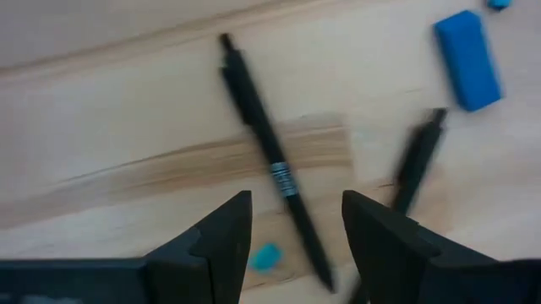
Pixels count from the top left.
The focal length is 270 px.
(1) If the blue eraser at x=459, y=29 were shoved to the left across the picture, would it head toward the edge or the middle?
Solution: the middle
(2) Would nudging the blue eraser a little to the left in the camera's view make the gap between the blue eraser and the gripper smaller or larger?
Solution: smaller
